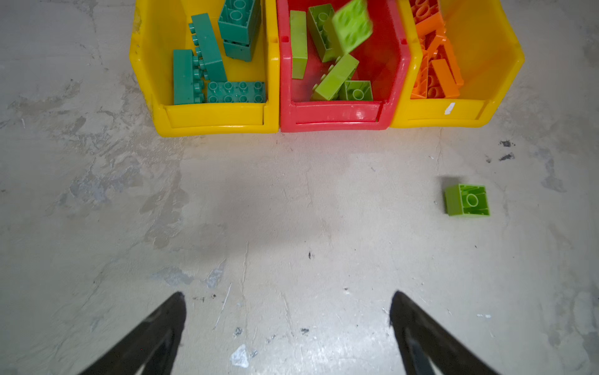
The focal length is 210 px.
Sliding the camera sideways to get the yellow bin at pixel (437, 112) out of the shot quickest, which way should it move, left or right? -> left
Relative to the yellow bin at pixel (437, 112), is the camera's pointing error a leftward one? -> yes
